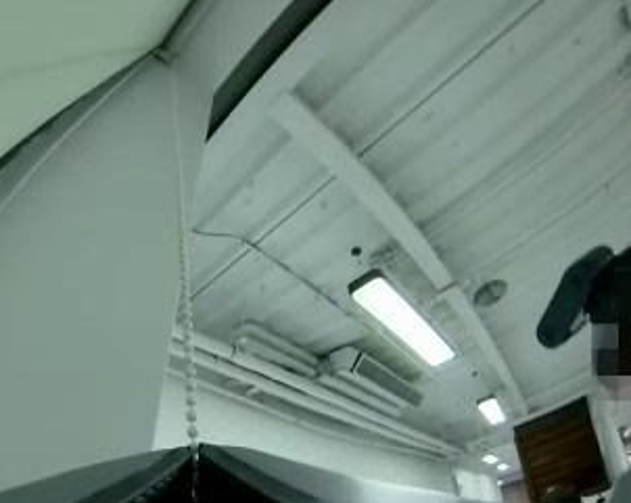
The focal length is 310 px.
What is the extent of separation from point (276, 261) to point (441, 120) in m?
1.124

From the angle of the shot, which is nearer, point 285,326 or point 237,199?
point 237,199

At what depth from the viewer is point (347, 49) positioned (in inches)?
48.61

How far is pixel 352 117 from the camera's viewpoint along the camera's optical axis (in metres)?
1.430

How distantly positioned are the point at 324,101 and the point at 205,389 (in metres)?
2.008

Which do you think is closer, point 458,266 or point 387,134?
point 387,134

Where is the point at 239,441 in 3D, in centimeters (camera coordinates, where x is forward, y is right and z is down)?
(203.0, -48.3, 140.6)

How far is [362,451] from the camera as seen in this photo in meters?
2.890

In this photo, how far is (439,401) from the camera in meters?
3.133

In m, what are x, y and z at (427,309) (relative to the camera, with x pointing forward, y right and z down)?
(2.187, 0.760, 0.373)

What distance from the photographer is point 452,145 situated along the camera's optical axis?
5.269 feet

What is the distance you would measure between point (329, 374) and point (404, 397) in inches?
35.82

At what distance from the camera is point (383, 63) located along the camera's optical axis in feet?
4.270

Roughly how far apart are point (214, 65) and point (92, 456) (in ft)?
3.309

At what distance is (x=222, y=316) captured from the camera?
2.088 metres

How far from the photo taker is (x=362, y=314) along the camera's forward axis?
227.2 centimetres

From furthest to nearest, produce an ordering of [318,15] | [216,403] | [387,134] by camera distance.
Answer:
[216,403] > [387,134] > [318,15]

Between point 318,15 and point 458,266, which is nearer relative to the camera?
point 318,15

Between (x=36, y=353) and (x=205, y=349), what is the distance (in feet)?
6.041

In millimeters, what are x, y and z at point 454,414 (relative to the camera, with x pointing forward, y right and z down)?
(3382, 1661, 1732)

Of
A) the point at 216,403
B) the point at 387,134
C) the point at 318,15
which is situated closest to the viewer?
the point at 318,15

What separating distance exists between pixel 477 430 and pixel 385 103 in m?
4.152

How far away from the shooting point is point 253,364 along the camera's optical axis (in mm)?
2050
